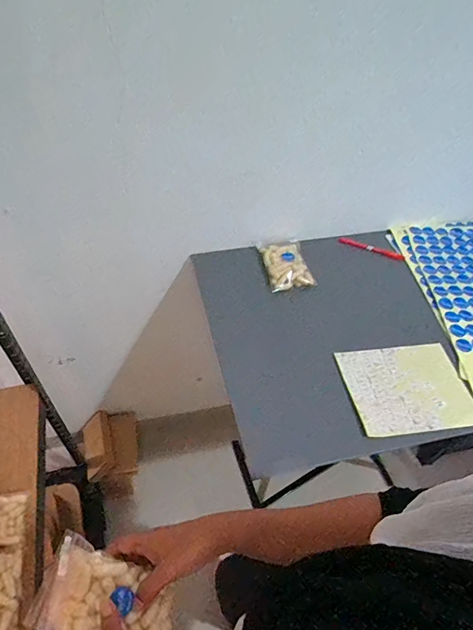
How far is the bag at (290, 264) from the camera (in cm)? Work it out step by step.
Endpoints: (257, 247), (315, 284)
Real size ≈ 14.9 cm
Size in the image = √((315 - 257)² + (284 - 247)²) = 69 px
Focal length ≈ 410 px
Depth = focal length × real size / size in the image = 410 × 14.9 / 69 = 88.5 cm
